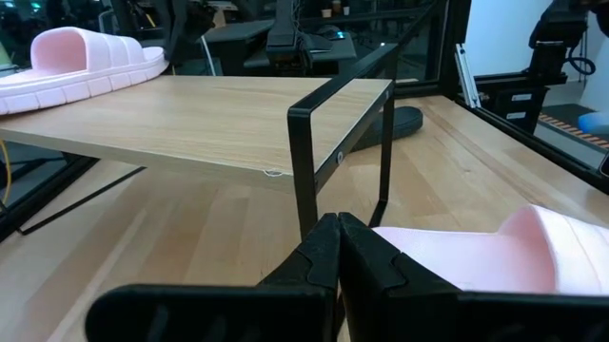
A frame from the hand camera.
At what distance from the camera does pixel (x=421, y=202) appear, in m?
0.367 meters

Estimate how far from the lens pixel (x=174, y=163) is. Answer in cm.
19.3 centimeters

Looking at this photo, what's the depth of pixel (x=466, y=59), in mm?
666 millimeters

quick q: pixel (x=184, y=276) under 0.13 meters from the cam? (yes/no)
no

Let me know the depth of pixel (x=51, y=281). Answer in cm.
30.1 centimeters

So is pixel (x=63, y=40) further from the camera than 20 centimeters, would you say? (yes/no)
yes

